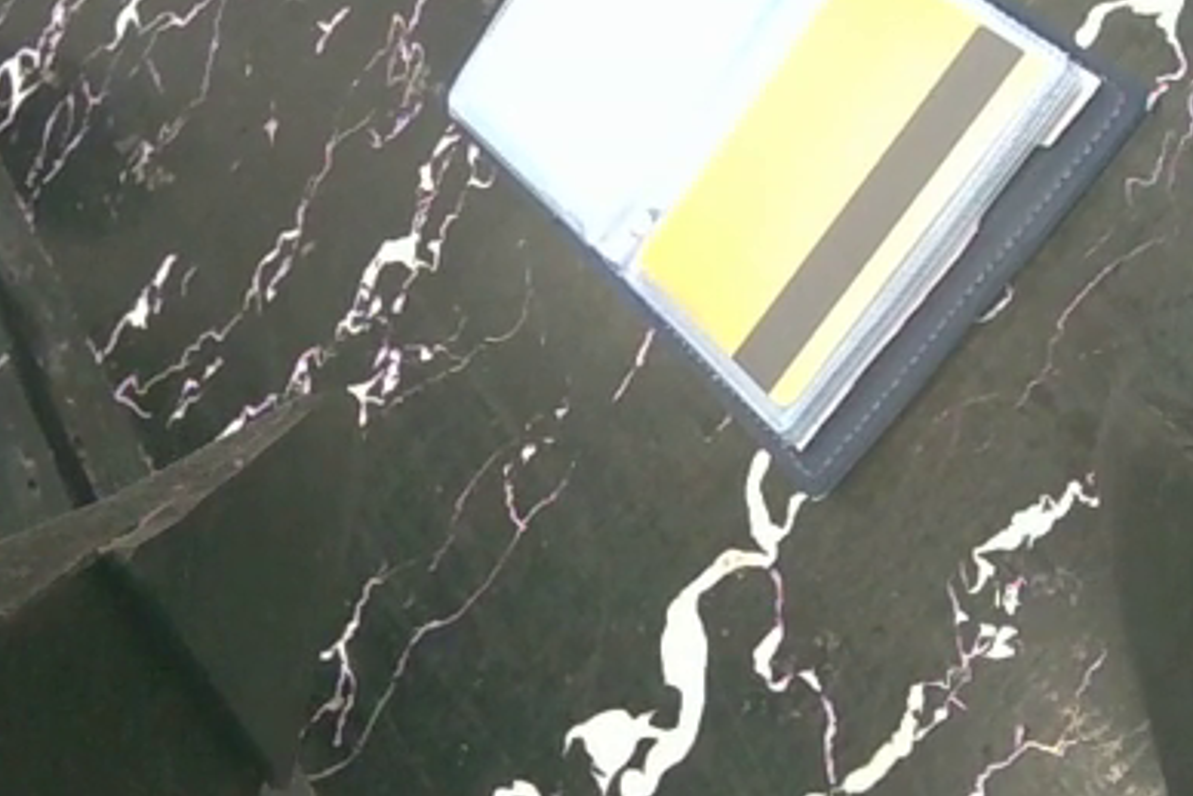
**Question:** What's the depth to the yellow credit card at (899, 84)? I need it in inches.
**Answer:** 10.8 inches.

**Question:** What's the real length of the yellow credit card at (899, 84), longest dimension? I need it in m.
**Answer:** 0.087 meters.

